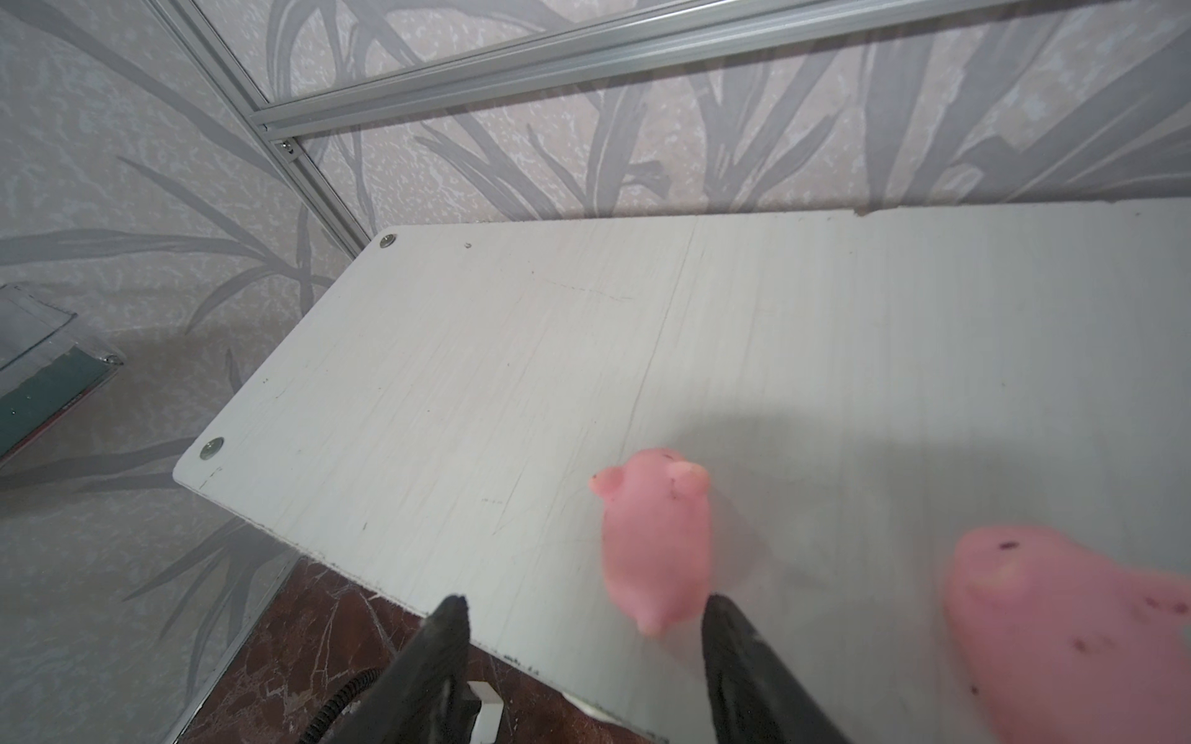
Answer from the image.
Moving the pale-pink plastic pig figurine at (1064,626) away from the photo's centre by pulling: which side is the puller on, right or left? Right.
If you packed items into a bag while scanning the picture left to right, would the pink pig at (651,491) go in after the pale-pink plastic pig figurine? No.
